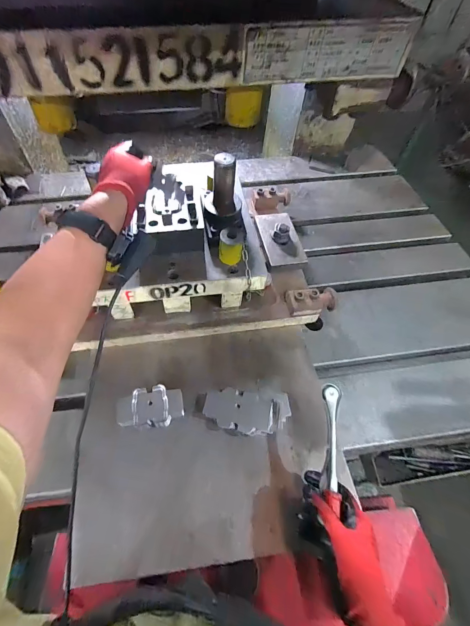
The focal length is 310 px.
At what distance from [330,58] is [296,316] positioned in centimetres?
43.2

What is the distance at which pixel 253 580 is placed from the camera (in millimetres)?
534

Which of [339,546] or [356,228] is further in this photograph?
[356,228]

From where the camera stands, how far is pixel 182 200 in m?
0.542

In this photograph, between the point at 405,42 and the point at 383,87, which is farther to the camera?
the point at 383,87

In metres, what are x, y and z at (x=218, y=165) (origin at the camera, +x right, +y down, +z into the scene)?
(-0.030, -0.255, 0.492)

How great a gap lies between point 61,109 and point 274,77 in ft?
0.760

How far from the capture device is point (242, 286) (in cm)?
55.9

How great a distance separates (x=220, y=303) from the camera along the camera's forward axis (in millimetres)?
615

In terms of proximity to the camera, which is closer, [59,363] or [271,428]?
[59,363]

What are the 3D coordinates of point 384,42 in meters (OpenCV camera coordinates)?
(0.139, -0.255, 0.268)

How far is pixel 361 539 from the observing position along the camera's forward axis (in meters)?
0.419

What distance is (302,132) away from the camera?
0.989m

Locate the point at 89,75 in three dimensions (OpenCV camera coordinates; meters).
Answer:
(-0.129, -0.212, 0.236)

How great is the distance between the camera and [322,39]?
25.2 cm

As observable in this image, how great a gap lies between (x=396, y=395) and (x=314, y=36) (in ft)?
1.883

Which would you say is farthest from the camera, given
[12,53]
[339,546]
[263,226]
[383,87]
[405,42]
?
[263,226]

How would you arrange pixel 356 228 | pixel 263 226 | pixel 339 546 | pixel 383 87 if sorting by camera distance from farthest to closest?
1. pixel 356 228
2. pixel 263 226
3. pixel 339 546
4. pixel 383 87

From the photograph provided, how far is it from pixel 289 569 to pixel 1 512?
52.6cm

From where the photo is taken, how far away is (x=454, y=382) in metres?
0.654

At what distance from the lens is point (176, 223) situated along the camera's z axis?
0.523m

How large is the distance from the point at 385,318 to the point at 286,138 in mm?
765

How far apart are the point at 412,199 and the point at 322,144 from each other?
1.131 ft
